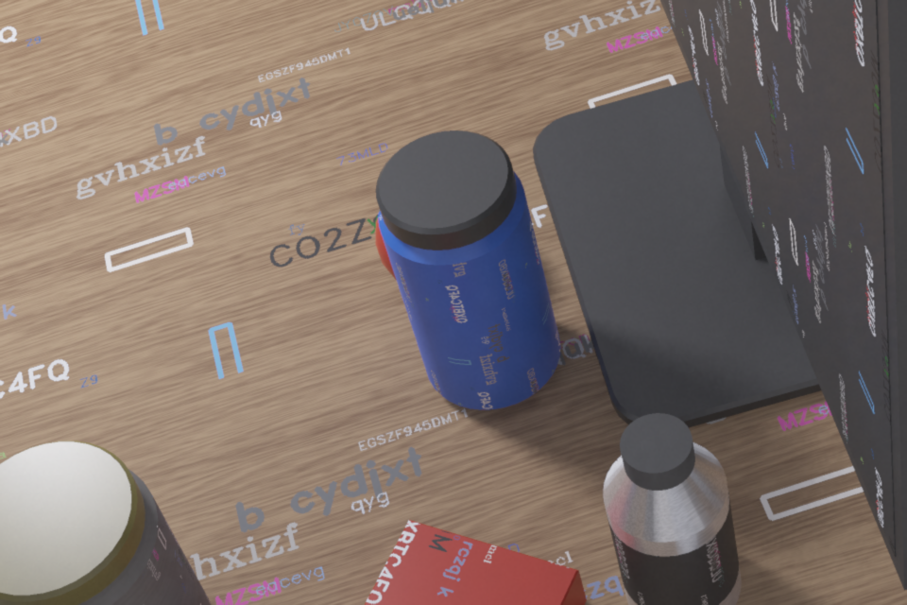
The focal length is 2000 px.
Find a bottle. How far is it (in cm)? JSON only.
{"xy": [671, 517], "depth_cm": 83.1}
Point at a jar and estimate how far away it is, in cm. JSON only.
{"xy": [469, 268], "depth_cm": 90.4}
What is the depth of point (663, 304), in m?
1.001
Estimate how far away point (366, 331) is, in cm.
104.0
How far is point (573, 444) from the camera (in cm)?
97.0
